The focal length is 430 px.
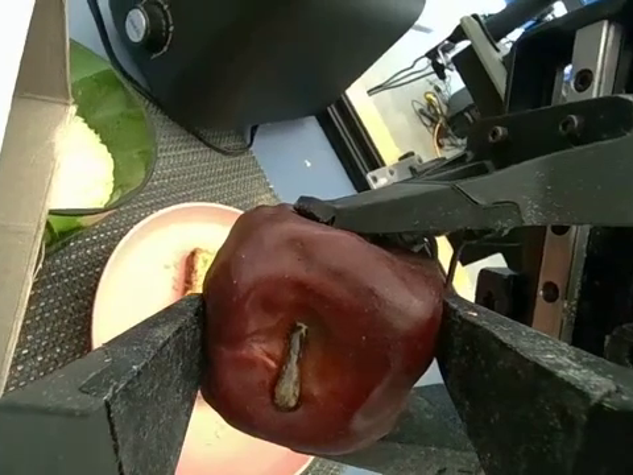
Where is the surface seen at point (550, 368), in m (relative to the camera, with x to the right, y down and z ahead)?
(0.036, 0.020, 0.069)

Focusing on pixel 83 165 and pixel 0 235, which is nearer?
pixel 0 235

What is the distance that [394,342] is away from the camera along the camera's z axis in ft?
0.296

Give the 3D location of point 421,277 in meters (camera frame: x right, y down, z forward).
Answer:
(0.023, 0.009, 0.098)

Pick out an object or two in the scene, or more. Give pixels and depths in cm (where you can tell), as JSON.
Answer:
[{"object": "brown toast slice", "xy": [199, 269]}, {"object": "small dark red apple", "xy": [317, 331], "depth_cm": 9.3}]

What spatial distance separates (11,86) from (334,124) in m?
0.467

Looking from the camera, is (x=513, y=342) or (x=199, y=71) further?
(x=199, y=71)

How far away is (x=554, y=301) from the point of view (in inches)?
5.30

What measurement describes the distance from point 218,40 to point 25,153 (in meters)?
0.204

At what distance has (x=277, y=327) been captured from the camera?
0.094 metres

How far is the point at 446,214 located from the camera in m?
0.106

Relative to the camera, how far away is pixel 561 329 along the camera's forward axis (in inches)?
5.19

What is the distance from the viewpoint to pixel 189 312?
0.306ft

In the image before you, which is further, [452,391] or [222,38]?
[222,38]

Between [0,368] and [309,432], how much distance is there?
0.259 feet

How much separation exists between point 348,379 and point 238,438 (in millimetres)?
216

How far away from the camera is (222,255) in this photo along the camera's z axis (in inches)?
3.90

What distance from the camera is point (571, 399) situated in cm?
6.2
